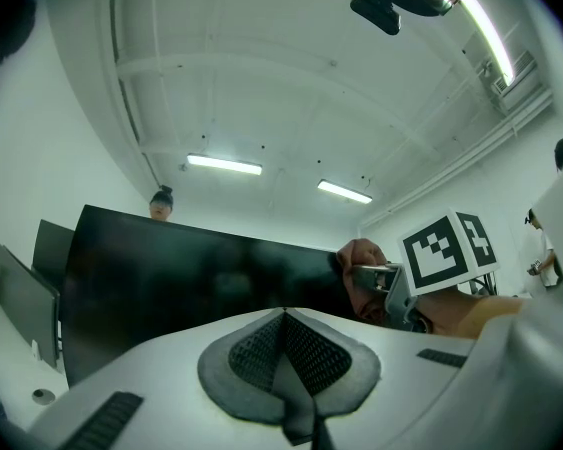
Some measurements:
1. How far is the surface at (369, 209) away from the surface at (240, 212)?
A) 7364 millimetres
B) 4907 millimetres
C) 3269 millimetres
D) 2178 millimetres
C
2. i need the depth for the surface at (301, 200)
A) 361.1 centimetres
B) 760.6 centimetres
A
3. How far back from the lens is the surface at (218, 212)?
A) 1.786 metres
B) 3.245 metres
B
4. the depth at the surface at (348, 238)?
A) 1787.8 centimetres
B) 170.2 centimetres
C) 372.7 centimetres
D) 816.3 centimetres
C
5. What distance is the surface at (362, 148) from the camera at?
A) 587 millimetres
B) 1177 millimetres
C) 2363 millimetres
C
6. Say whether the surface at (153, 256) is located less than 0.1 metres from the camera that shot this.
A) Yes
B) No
B
